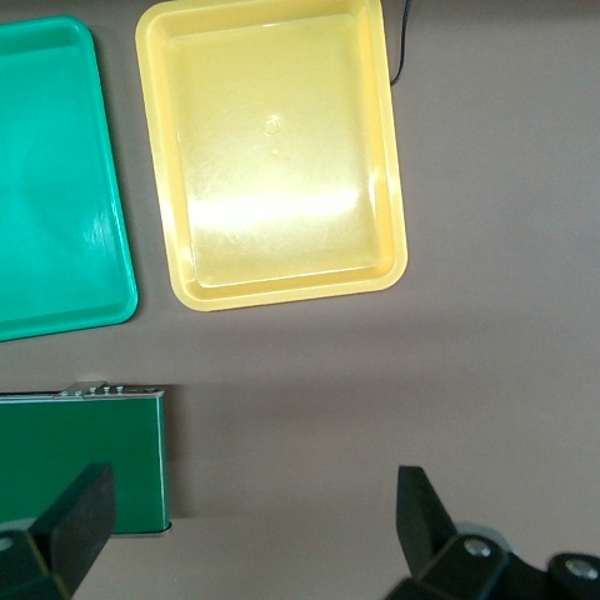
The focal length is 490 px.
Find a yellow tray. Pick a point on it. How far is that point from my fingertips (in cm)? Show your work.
Where the fingertips would meet: pixel (260, 478), depth ≈ 16.4 cm
Yellow tray: pixel (268, 96), depth ≈ 54.2 cm
Forward = object depth - fingertip depth = 54.2 - 16.4 = 37.8 cm
Right of the fingertips ≈ -1.6 cm
Down from the fingertips ≈ -29.0 cm
Straight-line distance = √(forward² + right² + down²) = √(37.8² + (-1.6)² + (-29.0)²) = 47.7 cm
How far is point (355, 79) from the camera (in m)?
0.539
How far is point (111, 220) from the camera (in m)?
0.551
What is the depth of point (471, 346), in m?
0.571
